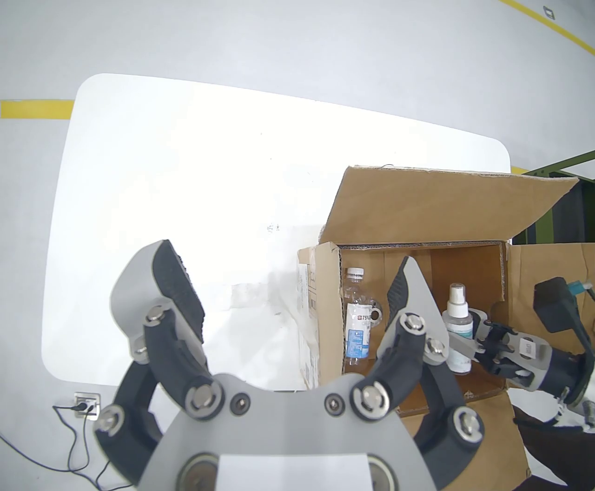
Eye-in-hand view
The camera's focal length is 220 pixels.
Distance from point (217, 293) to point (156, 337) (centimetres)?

35.7 cm

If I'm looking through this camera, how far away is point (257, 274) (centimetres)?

43.3 cm

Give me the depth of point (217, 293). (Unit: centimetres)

42.0 cm

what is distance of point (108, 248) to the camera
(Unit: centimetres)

39.2 cm

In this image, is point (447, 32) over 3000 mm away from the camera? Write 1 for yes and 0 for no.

0

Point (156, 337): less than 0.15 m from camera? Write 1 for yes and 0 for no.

1

